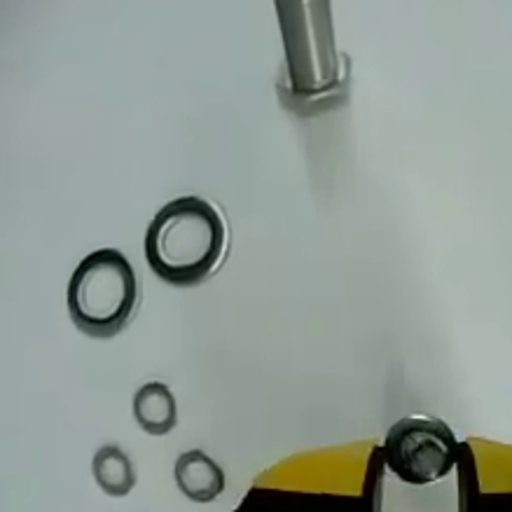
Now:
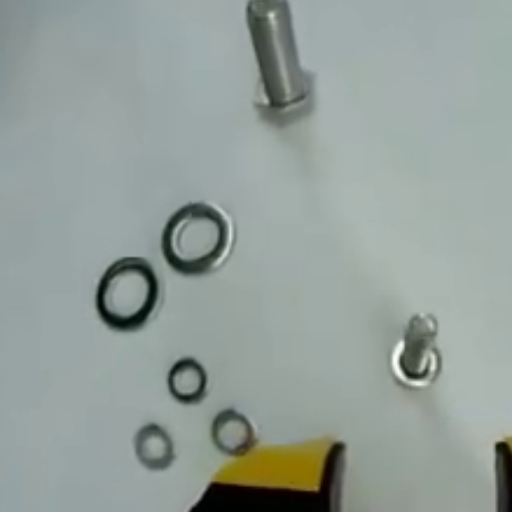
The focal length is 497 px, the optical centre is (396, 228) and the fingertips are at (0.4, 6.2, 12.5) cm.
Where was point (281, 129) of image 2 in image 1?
[303, 120]
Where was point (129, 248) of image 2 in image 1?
[109, 240]
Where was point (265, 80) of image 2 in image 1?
[290, 60]
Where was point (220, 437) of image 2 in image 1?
[182, 477]
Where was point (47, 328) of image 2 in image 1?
[16, 315]
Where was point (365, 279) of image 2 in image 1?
[373, 305]
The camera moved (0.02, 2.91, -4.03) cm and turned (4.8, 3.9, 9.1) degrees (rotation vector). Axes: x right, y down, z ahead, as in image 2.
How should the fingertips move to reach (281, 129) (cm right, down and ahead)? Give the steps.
Match in image 1: (303, 120)
Lens distortion: small
Corrected for the turn = (303, 120) rotated by (-4.8, -3.9, -9.1) degrees = (256, 180)
Disparity in y = 180 - 129 = 51 px
Pixels from centre = 180 - 228 = -48 px
Depth = (focal length * move down - pixels from centre * move ahead) / disparity = (497 * 2.91 - (-48) * (-4.03)) / 51 = (1446.27 - 193.44) / 51 = 1252.83 / 51 = 24.6 cm
Right of the camera ~ -5.9 cm
Down from the camera ~ -5.0 cm
From the fingertips = (right, down, depth) - fingertips = (-5.9, -5.0, 24.6) - (0.4, 6.2, 12.5) = (-6.3, -11.2, 12.1) cm
Between the fingers? no
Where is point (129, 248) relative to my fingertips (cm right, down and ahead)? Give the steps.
Match in image 1: (109, 240)
Lens distortion: noticeable, but triangulation still works here
Corrected for the turn = (109, 240) rotated by (-4.8, -3.9, -9.1) degrees = (68, 334)
Disparity in y = 334 - 248 = 86 px
Pixels from centre = 334 - 228 = 106 px
Depth = (focal length * move down - pixels from centre * move ahead) / disparity = (497 * 2.91 - 106 * (-4.03)) / 86 = (1446.27 - (-427.18)) / 86 = 1873.45 / 86 = 21.8 cm
Right of the camera ~ -13.0 cm
Down from the camera ~ 1.0 cm
From the fingertips = (right, down, depth) - fingertips = (-13.0, 1.0, 21.8) - (0.4, 6.2, 12.5) = (-13.4, -5.2, 9.3) cm
Between the fingers? no
